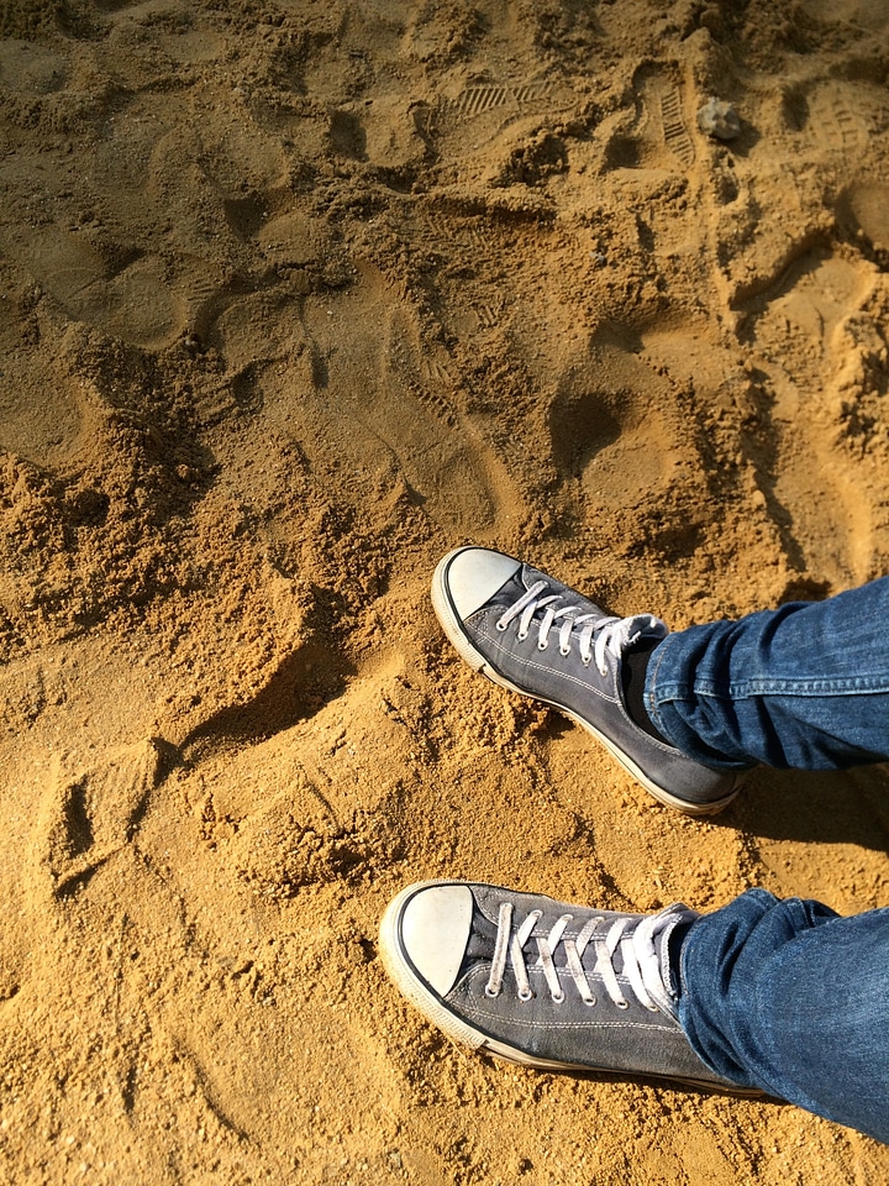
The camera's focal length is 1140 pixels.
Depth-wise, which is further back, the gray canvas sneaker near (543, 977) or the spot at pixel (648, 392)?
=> My answer is the spot at pixel (648, 392).
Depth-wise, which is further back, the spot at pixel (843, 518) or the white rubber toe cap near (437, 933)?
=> My answer is the spot at pixel (843, 518).
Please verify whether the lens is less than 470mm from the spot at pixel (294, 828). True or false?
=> false
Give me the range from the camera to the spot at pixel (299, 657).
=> 83.4cm.
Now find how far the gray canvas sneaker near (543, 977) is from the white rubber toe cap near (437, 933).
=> I get 8.0cm.
